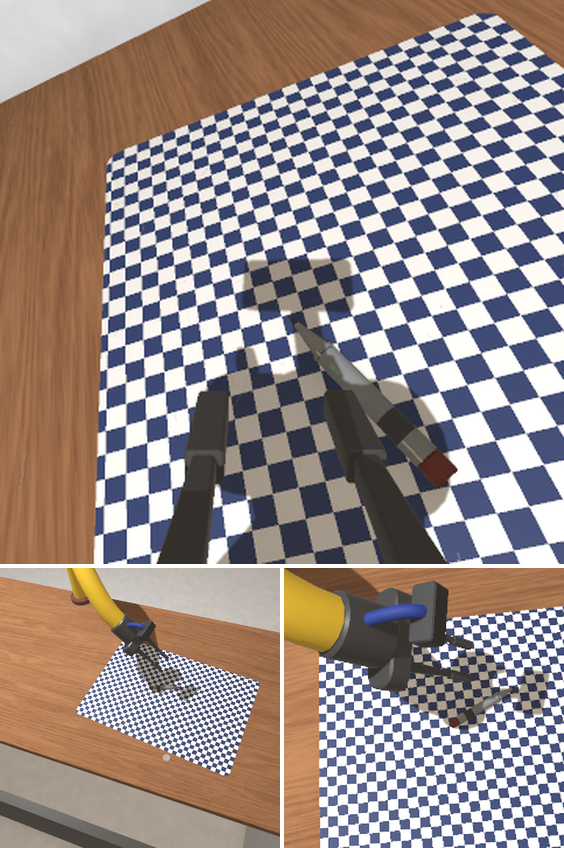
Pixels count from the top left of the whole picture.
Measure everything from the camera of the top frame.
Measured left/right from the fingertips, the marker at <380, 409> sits 5 cm right.
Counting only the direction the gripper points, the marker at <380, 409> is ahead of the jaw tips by 5 cm.
